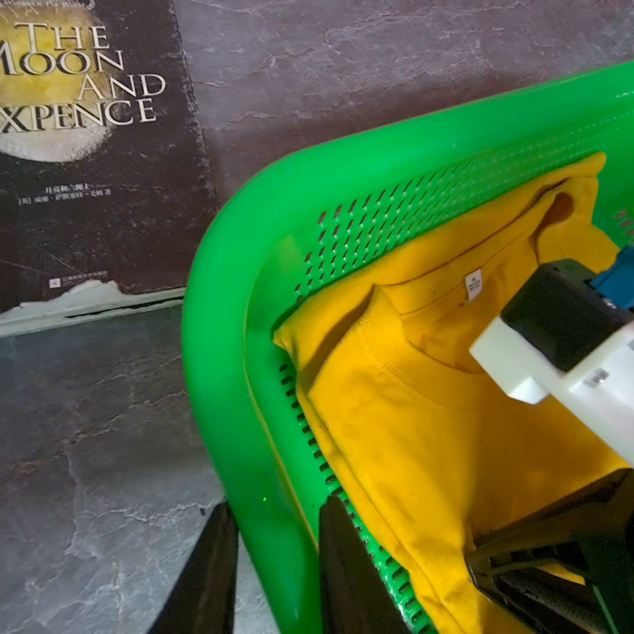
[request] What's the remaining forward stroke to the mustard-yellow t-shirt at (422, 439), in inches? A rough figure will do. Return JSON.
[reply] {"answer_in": 3}
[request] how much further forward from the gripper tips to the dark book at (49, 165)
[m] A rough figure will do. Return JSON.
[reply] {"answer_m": 0.14}
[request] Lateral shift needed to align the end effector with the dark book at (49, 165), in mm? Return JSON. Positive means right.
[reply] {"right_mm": -119}
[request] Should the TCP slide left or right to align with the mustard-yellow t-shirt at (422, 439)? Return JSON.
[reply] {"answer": "right"}
